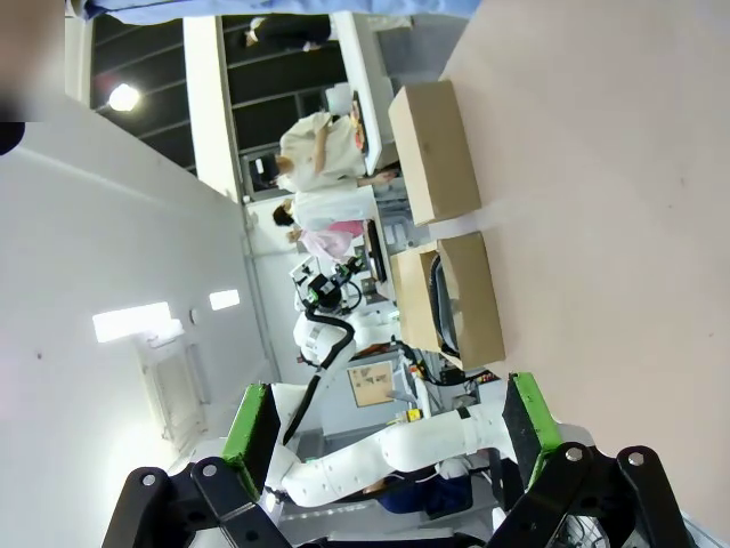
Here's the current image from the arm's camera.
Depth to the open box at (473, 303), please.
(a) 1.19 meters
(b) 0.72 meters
(b)
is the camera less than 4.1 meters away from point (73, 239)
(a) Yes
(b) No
(a)
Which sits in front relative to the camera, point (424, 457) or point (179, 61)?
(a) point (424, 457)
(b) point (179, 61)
(a)
